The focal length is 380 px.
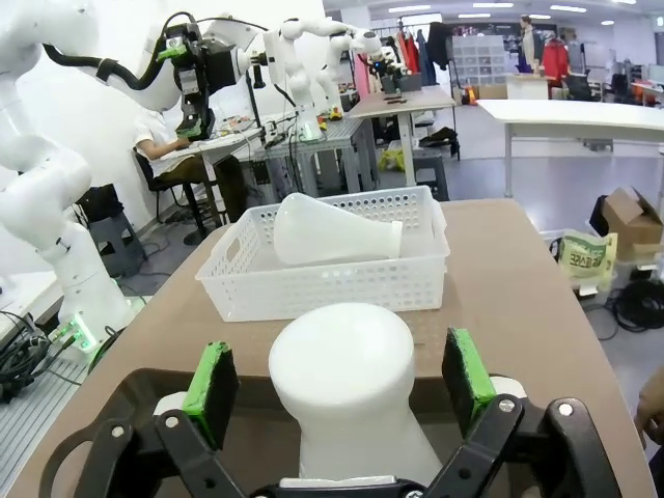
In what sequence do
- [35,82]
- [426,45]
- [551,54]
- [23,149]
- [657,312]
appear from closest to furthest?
[23,149], [657,312], [35,82], [426,45], [551,54]

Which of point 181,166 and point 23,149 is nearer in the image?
point 23,149

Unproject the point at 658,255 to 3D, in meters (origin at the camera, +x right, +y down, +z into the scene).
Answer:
(1.491, -0.012, 1.260)

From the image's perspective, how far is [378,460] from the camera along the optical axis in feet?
0.418

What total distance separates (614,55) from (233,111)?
5919 millimetres

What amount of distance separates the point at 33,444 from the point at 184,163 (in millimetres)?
2251

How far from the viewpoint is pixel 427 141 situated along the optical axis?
3534 millimetres

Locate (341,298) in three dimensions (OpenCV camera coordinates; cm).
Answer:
(1.0, 4.3, 40.4)

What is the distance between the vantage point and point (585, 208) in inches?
91.04

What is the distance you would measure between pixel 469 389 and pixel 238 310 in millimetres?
370

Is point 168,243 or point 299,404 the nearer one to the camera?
point 299,404

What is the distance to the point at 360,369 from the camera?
4.39 inches

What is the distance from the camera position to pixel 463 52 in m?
5.348

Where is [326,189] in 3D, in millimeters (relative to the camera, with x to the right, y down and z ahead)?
(-44, -486, 2635)

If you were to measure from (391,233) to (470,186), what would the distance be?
2.790 meters

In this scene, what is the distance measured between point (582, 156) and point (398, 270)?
406.1 cm

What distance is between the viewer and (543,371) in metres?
0.293

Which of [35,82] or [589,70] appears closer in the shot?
[35,82]

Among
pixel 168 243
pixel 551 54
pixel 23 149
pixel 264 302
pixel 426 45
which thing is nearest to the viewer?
pixel 264 302

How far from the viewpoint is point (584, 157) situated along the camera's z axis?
3.249 m

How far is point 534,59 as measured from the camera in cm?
421.9

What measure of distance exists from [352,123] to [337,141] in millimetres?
390

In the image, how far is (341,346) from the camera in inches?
4.70
